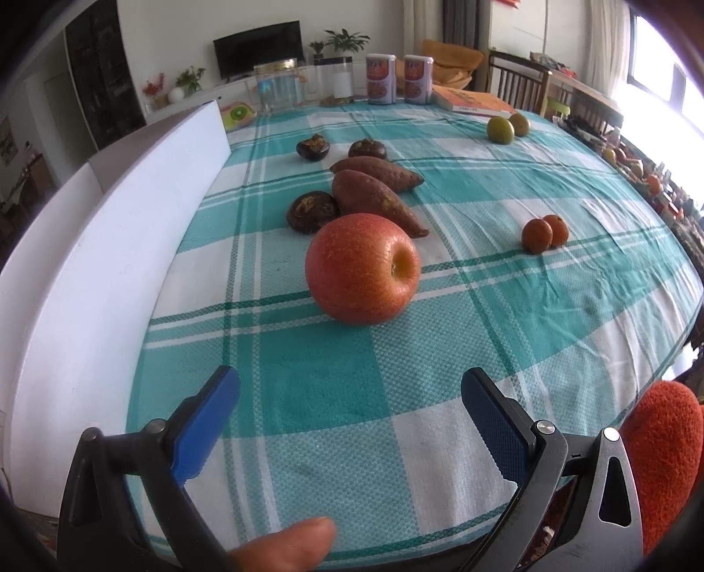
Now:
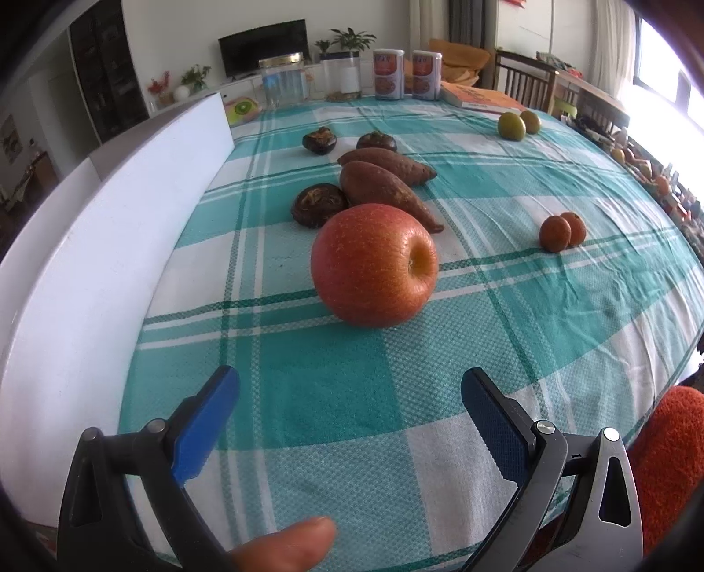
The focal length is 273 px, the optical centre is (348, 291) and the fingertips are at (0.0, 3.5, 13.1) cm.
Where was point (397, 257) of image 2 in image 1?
[380, 262]
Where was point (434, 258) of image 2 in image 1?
[416, 262]
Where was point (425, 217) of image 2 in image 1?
[411, 223]
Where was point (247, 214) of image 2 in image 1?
[244, 220]
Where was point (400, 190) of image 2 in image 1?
[387, 198]
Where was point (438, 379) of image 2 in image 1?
[421, 372]
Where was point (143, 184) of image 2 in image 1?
[146, 192]
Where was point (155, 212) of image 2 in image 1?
[159, 218]
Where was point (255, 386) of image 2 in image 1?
[256, 379]
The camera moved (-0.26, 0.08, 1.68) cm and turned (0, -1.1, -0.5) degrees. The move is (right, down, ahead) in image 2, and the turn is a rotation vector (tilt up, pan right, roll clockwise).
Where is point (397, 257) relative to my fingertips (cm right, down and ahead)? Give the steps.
Match in image 1: (380, 262)
Lens distortion: too large to triangulate
Depth ≈ 12.0 cm
Right of the camera = (x - centre x) × depth / focal length = (397 - 348) × 12.0 / 273 = 2.2 cm
Down from the camera = (y - centre y) × depth / focal length = (257 - 291) × 12.0 / 273 = -1.5 cm
From the fingertips = (right, down, depth) - fingertips = (2.2, -1.5, 12.0) - (0.0, 3.5, 13.1) = (2.2, -5.0, -1.1) cm
Would the fingertips close on that exact spot? no
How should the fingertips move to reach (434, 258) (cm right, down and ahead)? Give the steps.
Match in image 1: (416, 262)
Lens distortion: too large to triangulate
Depth ≈ 13.7 cm
Right of the camera ≈ 4.5 cm
Down from the camera ≈ -1.7 cm
From the fingertips = (right, down, depth) - fingertips = (4.5, -1.7, 13.7) - (0.0, 3.5, 13.1) = (4.5, -5.2, 0.6) cm
Would the fingertips close on that exact spot? no
